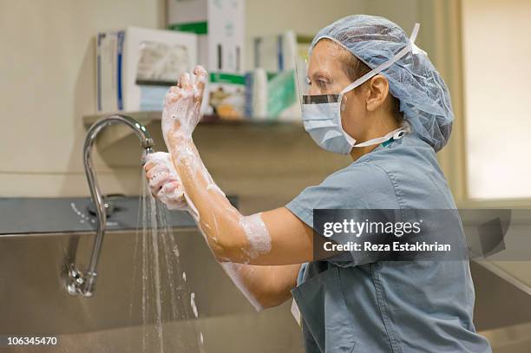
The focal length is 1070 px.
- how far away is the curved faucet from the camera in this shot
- Approximately 2.23 metres
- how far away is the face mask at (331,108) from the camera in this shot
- Approximately 1.79 metres
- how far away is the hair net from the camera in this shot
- Approximately 1.77 metres
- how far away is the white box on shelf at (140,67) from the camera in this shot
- Approximately 2.42 metres
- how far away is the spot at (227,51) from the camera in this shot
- Approximately 2.60 metres
